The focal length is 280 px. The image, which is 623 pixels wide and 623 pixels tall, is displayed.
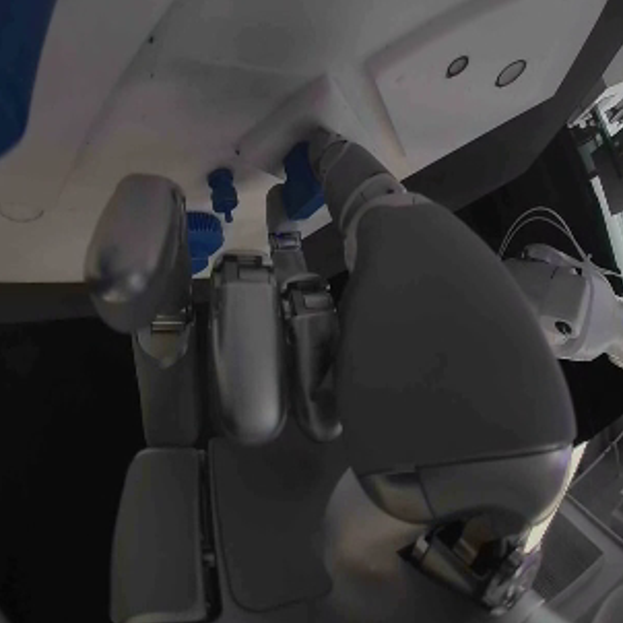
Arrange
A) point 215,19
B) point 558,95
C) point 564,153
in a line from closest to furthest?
point 215,19 → point 558,95 → point 564,153

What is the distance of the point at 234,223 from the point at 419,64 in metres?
0.152

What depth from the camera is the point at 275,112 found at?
10.6 cm

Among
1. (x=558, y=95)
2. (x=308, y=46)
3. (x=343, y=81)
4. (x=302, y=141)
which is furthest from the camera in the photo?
(x=558, y=95)

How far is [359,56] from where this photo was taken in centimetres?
8.9

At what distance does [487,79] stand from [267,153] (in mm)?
132

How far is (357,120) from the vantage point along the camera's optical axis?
12.7 centimetres

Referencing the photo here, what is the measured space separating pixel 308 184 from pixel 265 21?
0.066m

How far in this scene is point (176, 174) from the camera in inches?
4.76

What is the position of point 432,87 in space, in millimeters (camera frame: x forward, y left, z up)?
(112, -61, 91)

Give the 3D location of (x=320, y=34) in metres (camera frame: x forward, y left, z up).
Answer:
(0.074, -0.001, 0.075)

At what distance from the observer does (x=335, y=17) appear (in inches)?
2.73

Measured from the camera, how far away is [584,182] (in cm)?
81.9

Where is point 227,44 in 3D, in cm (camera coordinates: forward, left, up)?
(6.7, 2.9, 6.4)

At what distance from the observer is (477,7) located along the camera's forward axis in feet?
0.223

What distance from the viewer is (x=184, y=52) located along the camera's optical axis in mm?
64

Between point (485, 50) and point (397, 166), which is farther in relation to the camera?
point (397, 166)

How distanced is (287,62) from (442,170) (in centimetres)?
23.4

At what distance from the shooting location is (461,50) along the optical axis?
8.9cm

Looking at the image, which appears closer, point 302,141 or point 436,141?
point 302,141

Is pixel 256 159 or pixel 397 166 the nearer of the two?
pixel 256 159

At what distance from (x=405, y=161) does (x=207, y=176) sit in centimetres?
14.9

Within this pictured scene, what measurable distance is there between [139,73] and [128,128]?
22mm
